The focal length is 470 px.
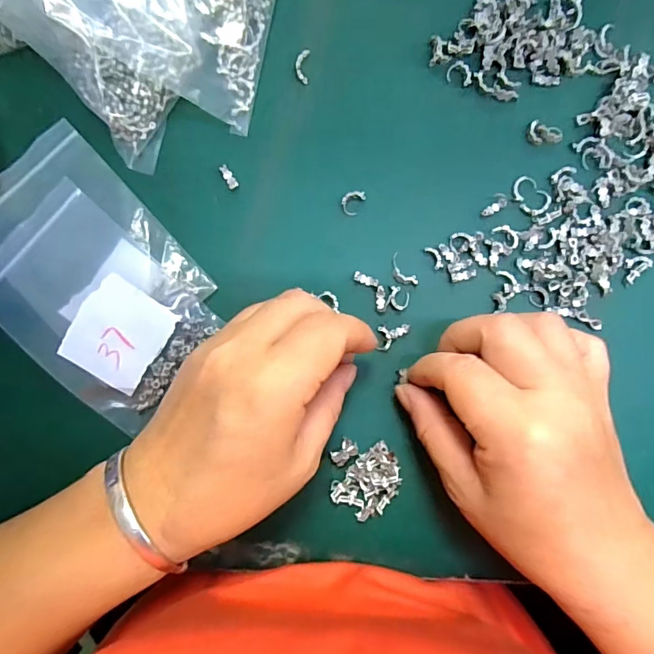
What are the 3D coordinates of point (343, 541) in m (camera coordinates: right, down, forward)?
(0.009, 0.114, 0.253)

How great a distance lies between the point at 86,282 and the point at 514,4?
27.0 cm

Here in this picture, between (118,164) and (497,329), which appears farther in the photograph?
(118,164)

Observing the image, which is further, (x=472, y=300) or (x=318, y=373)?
(x=472, y=300)

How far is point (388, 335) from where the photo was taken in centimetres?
25.0

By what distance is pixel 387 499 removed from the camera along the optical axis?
25.2 centimetres

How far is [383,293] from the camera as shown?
0.832 feet

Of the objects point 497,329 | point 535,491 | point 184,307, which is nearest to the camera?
point 535,491

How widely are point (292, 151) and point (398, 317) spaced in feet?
0.35

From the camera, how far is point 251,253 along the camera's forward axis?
0.834ft

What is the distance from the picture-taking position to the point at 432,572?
24.8 centimetres

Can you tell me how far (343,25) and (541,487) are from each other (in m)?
0.24

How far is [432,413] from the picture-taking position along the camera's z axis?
22.5cm

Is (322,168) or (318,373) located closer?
(318,373)

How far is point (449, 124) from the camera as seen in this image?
0.26m

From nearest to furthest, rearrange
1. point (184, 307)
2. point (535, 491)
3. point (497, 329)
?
point (535, 491), point (497, 329), point (184, 307)

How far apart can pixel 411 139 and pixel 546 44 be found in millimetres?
85

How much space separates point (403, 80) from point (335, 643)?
26.9cm

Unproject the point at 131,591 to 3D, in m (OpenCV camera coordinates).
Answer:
(-0.074, 0.100, 0.179)

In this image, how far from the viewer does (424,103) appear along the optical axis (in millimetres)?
256

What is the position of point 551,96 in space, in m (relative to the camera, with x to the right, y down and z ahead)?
(0.121, -0.125, 0.256)

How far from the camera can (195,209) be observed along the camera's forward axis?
0.26 meters

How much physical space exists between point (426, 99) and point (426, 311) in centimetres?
11.5
